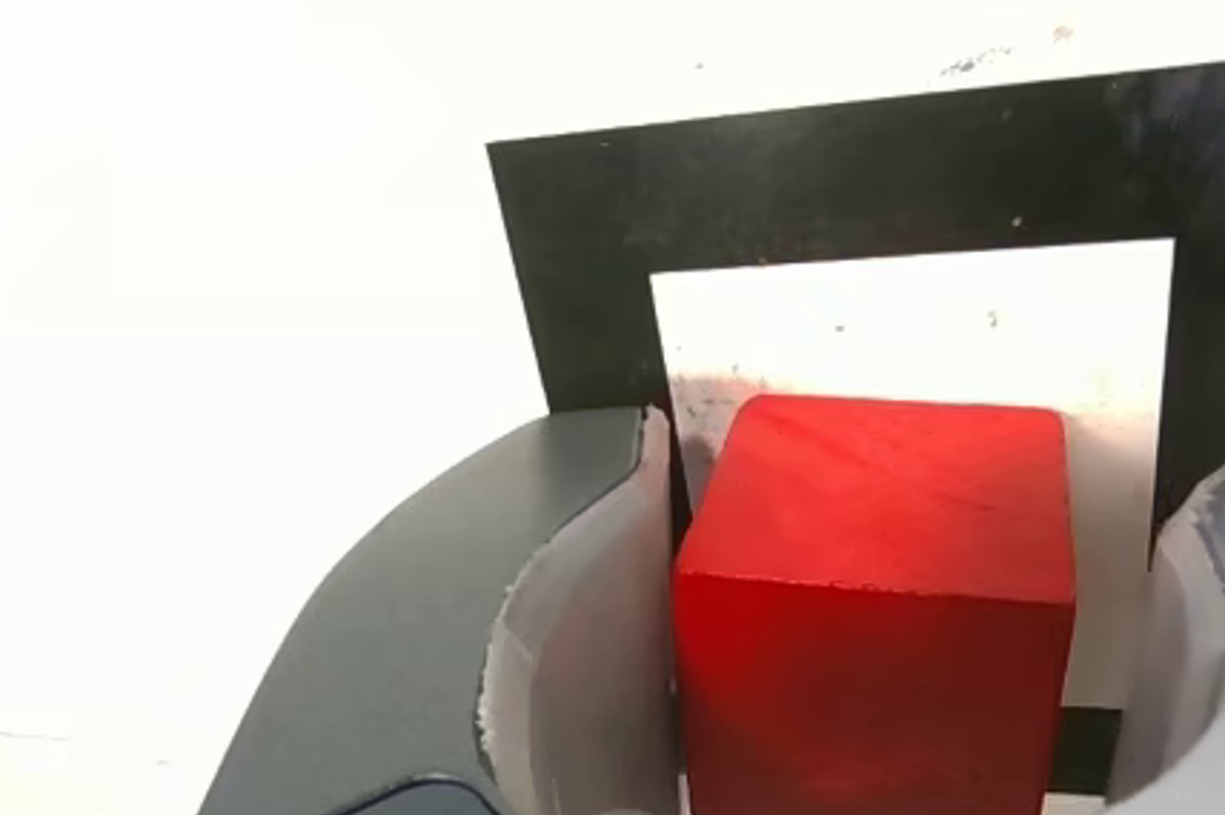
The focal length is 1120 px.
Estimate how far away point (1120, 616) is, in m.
0.152
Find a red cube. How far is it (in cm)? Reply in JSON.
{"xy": [874, 624], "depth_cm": 11.1}
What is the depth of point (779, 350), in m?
0.143
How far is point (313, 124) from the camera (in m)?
0.142
